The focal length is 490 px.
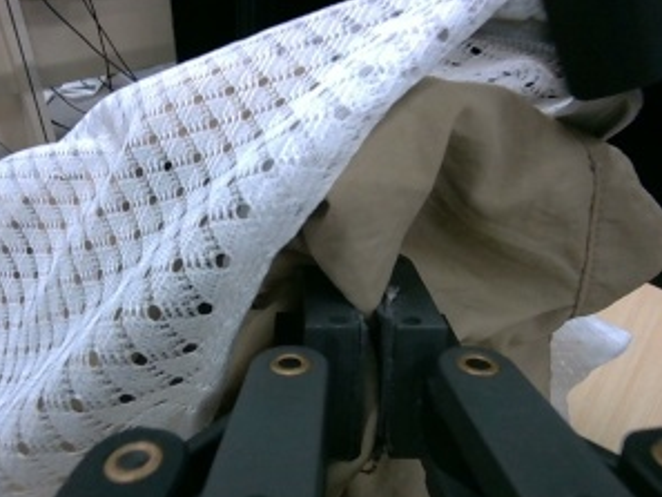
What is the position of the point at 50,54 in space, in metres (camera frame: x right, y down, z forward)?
(-0.790, -0.545, 1.331)

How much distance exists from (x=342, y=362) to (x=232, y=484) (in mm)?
33

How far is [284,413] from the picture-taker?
0.061m

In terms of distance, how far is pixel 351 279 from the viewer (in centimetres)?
8.8

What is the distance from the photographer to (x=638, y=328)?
37.4 centimetres

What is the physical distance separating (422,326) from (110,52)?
1627mm

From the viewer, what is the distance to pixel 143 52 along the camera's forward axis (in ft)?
4.925

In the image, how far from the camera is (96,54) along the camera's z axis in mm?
1411

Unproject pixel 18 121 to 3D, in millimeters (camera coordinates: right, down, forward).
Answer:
(-980, -399, 1481)

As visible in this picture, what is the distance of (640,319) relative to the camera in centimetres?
38.3

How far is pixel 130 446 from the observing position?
59 millimetres

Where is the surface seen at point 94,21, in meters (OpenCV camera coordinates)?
(-0.673, -0.647, 1.353)

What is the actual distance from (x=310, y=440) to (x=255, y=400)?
10mm

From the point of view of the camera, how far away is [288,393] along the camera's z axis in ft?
0.211

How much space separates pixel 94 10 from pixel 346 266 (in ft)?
5.147

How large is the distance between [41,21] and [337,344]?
155.8cm

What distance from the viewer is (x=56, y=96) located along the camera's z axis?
184.7 cm
